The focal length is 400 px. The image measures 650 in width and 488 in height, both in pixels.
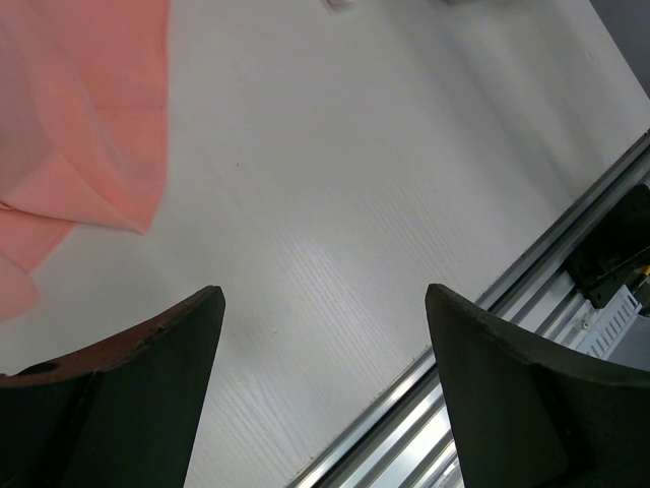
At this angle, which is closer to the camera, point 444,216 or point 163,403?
point 163,403

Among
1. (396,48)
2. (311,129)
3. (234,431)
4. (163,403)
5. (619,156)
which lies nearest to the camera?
(163,403)

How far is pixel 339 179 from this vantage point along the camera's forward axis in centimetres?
37.0

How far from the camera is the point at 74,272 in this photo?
0.278 meters

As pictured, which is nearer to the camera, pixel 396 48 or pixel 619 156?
pixel 396 48

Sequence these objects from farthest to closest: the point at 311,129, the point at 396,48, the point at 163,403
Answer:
1. the point at 396,48
2. the point at 311,129
3. the point at 163,403

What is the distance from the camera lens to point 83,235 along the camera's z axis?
11.19 inches

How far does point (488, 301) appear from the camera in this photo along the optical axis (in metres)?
0.407

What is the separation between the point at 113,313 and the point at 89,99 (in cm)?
15.9

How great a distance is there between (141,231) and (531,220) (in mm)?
404

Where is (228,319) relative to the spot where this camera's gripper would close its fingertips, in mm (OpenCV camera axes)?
(-77, 39, 161)

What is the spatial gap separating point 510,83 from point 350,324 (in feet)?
1.187

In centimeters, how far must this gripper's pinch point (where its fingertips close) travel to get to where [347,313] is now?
20.4

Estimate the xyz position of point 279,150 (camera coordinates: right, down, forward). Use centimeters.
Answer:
(-4.3, -8.5, 35.2)

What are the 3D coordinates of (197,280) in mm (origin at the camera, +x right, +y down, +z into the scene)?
(-102, 25, 307)

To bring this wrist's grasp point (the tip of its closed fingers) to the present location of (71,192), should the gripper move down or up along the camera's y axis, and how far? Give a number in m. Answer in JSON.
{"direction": "up", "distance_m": 0.056}

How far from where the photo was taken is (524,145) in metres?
0.471

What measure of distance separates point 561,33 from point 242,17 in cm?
44.4

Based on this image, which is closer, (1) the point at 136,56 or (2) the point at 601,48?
(1) the point at 136,56

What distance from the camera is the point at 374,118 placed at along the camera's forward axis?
39.6cm

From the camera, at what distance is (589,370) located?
0.071 metres

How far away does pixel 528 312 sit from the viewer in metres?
0.425

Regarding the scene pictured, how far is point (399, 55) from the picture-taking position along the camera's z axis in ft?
1.392

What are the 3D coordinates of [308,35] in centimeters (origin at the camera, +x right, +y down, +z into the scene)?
(-2.0, -20.8, 38.6)

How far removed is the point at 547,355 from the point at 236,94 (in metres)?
0.333

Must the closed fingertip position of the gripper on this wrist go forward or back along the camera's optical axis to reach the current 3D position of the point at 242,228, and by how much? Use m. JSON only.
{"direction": "forward", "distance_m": 0.178}

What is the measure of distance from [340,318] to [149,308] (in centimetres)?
15.3
